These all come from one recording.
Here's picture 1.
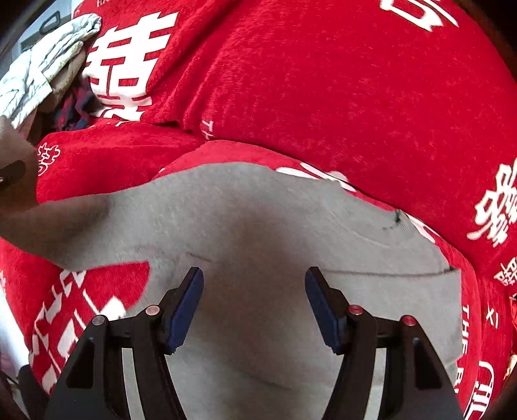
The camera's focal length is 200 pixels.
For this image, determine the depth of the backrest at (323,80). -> 19 centimetres
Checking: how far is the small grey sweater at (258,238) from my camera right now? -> 20 centimetres
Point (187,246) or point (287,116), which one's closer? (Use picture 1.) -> point (187,246)
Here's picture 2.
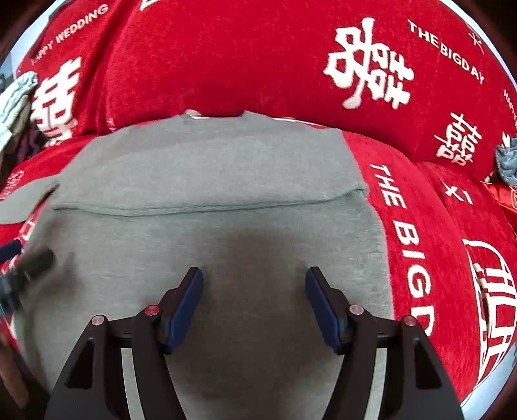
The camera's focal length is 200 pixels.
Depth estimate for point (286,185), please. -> 19 centimetres
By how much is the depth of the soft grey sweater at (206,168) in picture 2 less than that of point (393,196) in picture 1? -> 5 centimetres
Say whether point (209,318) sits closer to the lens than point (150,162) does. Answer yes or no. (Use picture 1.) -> yes
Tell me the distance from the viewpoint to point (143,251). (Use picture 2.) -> 14 centimetres
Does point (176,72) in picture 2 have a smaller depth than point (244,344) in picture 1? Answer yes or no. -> no
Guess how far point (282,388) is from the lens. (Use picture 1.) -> 12 centimetres
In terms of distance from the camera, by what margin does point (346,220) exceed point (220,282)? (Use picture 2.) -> 3 centimetres
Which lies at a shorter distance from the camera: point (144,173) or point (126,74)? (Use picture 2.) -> point (144,173)
